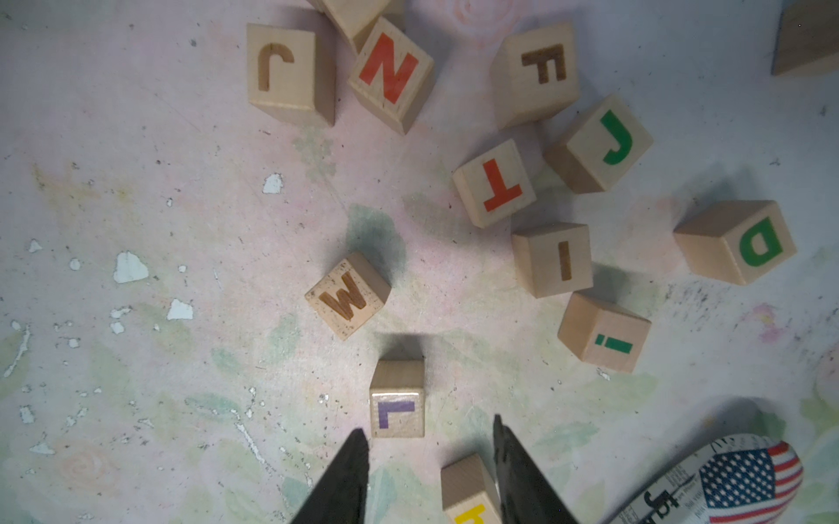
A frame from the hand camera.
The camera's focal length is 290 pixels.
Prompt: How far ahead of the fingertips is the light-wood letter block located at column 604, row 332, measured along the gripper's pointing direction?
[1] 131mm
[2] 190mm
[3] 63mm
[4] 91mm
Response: [3]

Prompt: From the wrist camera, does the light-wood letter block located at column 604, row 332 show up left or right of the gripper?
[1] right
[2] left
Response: [1]

